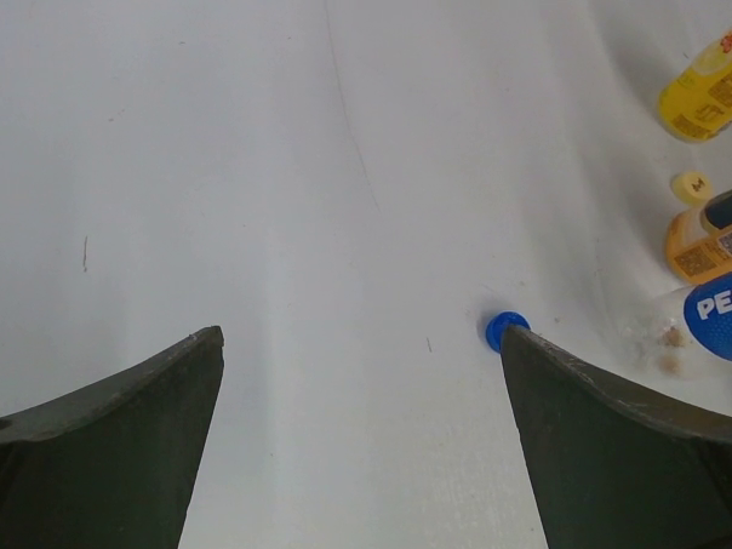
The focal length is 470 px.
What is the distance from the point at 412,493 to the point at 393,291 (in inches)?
5.33

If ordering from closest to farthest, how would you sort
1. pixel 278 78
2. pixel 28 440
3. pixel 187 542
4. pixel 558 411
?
pixel 28 440
pixel 558 411
pixel 187 542
pixel 278 78

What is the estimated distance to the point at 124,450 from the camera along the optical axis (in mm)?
94

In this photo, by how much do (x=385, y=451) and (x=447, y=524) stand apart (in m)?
0.06

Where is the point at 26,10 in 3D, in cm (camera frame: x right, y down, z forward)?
(-26.5, -20.6, 37.2)

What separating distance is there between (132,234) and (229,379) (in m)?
0.12

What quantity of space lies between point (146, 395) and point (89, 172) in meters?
0.29

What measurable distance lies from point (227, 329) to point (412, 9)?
344mm

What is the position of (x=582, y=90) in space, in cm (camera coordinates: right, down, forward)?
(20.6, -17.6, 45.1)

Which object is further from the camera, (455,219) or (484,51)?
(484,51)

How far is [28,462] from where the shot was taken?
6.9 cm

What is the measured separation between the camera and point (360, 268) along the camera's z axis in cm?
34.4

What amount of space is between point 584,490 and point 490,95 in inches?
15.67

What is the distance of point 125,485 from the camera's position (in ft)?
0.31

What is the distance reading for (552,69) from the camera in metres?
0.45

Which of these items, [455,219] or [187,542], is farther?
[455,219]

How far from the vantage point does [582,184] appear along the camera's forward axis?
410 millimetres

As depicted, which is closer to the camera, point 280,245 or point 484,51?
point 280,245

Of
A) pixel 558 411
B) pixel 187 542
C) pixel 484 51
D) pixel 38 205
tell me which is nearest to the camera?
pixel 558 411

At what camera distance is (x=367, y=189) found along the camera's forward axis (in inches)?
14.52

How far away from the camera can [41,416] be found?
0.281ft

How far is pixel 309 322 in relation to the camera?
0.32 meters

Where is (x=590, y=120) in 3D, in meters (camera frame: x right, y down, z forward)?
(0.209, -0.143, 0.439)
